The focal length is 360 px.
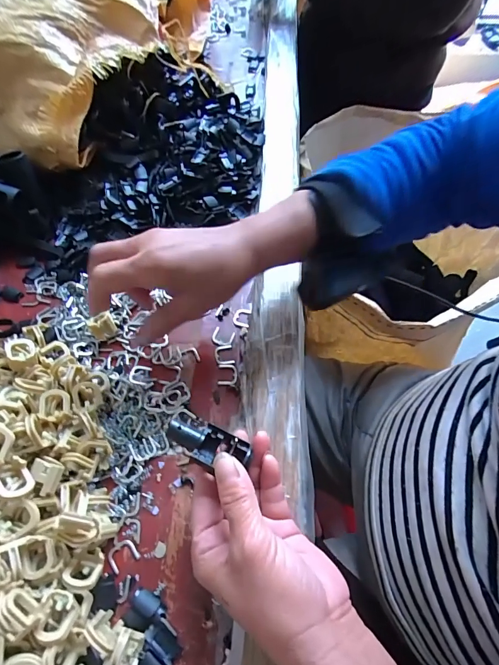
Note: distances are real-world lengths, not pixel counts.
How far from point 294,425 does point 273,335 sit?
0.083 meters

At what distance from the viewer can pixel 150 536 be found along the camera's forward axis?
9.35 inches

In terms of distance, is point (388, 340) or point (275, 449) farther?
point (388, 340)

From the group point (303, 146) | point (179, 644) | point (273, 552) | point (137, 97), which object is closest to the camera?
point (273, 552)

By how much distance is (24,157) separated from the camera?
38.4cm

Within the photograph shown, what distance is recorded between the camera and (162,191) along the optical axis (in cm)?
39.3

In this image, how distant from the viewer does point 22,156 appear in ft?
1.239

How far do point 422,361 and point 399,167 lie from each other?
258 millimetres

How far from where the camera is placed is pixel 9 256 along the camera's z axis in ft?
1.230

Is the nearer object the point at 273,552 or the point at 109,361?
the point at 273,552

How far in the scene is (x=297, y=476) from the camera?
0.248 meters

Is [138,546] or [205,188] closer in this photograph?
[138,546]

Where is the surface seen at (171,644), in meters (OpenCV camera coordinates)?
(-0.049, 0.195, 0.200)

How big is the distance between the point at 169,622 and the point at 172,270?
0.228 m

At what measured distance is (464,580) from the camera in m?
0.205

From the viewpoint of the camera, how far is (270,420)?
27.3 centimetres

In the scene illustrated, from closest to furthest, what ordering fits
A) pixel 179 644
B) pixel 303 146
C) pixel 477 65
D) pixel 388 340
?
pixel 179 644 → pixel 388 340 → pixel 303 146 → pixel 477 65

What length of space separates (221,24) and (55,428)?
715 millimetres

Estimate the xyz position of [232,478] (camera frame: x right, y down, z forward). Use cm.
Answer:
(-1.0, 8.1, 18.8)

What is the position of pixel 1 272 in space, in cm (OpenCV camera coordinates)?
(-25.9, -5.9, 37.1)

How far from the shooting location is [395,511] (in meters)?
0.259

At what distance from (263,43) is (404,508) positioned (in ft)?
2.299

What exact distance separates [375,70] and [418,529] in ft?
3.227
